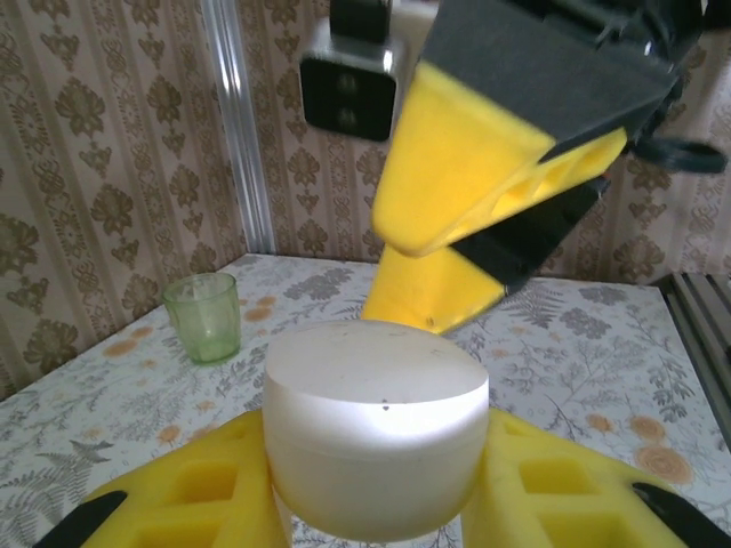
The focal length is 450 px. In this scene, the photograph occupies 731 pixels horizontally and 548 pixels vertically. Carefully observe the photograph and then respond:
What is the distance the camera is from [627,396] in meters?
0.43

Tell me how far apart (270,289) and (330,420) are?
0.67 metres

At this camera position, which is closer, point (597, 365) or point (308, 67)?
point (308, 67)

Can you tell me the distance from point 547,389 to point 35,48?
688 millimetres

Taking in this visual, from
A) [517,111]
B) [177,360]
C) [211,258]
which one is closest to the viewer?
[517,111]

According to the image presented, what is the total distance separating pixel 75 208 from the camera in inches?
22.57

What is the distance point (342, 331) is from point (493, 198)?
0.04 metres

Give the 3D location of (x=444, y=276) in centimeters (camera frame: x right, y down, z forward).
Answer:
(3.1, 0.1, 18.6)

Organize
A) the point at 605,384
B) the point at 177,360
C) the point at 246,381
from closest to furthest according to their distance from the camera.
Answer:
the point at 605,384 < the point at 246,381 < the point at 177,360

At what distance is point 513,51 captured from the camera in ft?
0.32

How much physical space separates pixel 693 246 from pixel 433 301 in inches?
25.20

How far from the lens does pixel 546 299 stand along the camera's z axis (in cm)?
61.8

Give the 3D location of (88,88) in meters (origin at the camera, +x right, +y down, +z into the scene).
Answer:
(-0.367, -0.243, 0.575)

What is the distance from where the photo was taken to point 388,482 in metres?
0.06

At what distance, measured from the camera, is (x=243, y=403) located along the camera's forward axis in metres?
0.46

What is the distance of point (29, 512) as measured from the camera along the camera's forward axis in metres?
0.36

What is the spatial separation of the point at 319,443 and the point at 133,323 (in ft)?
2.22

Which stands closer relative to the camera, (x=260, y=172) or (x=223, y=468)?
(x=223, y=468)

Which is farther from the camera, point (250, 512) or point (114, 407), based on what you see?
point (114, 407)

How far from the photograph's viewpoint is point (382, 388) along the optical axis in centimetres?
6.6

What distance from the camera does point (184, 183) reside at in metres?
0.74

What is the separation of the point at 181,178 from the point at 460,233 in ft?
2.38

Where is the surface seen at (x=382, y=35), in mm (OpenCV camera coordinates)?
(5, -91, 169)
